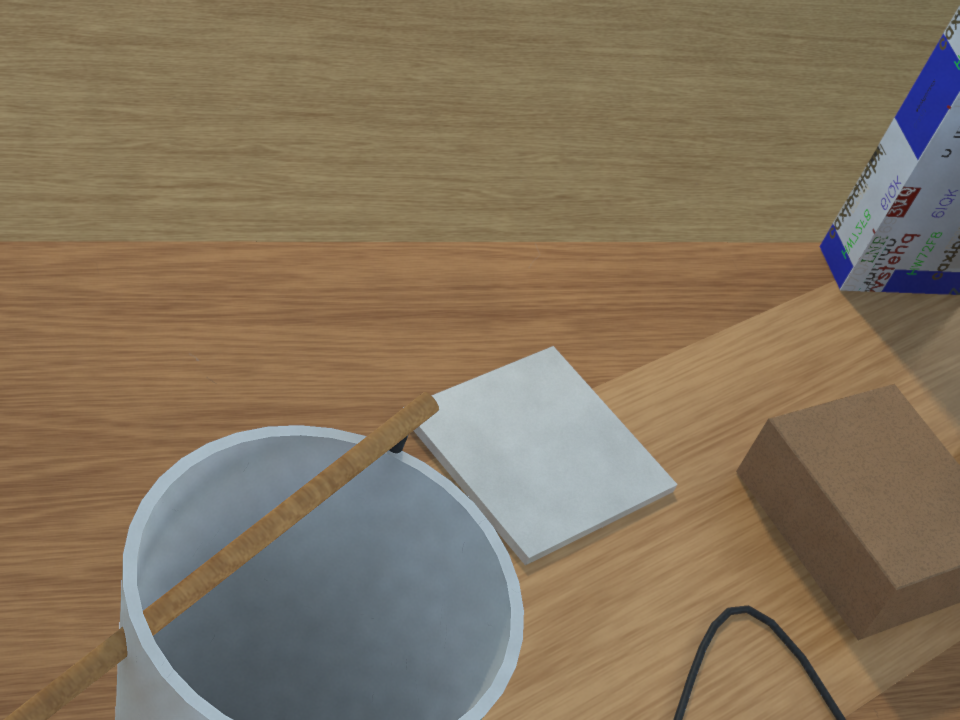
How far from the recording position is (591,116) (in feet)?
8.618

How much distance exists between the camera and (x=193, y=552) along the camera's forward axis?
1.455ft

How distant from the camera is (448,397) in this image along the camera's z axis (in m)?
0.920

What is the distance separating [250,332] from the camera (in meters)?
0.920

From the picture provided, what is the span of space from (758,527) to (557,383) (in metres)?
0.124

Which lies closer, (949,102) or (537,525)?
(537,525)

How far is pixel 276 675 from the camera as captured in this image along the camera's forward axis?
1.605 ft

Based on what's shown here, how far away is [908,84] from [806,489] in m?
2.133

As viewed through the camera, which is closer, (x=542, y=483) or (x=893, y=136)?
(x=542, y=483)

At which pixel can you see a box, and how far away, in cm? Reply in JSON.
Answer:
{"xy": [864, 505], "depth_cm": 89.8}

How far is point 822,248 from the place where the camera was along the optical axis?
109.2 cm

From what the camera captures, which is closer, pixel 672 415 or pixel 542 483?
pixel 542 483

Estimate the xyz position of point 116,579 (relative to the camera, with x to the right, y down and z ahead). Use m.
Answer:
(-0.156, 0.094, 0.800)

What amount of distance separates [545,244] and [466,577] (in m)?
0.602

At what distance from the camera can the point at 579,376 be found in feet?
3.138

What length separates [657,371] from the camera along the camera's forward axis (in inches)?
38.76

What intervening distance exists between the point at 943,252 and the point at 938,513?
213 millimetres

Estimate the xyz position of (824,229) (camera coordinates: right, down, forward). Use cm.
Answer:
(48.1, -18.2, 260.6)
